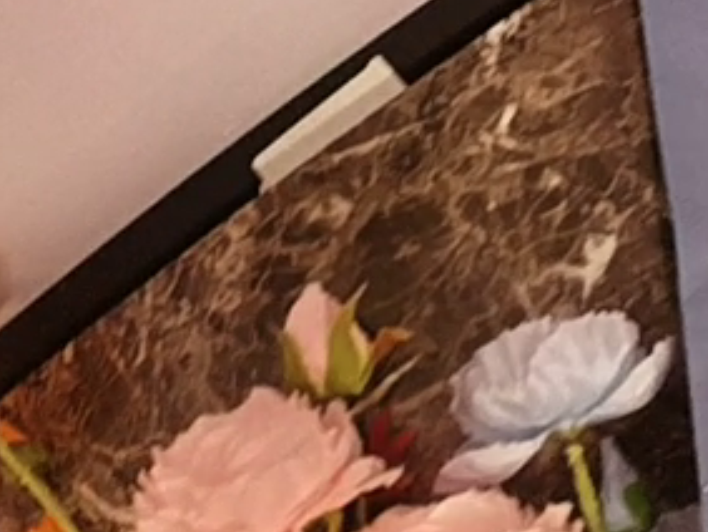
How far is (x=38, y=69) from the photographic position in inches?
9.35

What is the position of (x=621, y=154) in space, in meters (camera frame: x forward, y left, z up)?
(0.255, -0.082, 0.034)

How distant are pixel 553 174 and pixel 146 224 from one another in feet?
0.491

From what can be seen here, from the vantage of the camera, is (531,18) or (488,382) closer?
(488,382)

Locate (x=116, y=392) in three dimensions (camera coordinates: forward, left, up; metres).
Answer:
(0.285, 0.081, -0.043)

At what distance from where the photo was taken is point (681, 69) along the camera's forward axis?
240mm

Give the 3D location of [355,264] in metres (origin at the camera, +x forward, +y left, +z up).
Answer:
(0.271, 0.000, 0.000)

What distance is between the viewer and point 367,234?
10.75 inches

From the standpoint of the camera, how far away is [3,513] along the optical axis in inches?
11.18

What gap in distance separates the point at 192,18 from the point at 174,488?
0.141m

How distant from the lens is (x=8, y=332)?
315 millimetres

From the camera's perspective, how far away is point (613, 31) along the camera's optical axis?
267 mm

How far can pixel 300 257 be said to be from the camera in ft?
0.912

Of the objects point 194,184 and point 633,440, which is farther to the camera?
point 194,184

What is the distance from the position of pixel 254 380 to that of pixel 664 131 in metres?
0.146

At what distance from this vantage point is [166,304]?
11.33 inches

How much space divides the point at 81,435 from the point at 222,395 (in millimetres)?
56

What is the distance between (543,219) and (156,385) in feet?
0.447

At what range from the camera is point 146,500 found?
205 mm

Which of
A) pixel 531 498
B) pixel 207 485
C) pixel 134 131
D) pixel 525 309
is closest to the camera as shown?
pixel 207 485

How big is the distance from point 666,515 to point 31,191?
0.221m

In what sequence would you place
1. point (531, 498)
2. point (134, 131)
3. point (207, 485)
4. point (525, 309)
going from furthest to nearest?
point (134, 131) → point (525, 309) → point (531, 498) → point (207, 485)

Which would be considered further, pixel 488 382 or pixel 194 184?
pixel 194 184
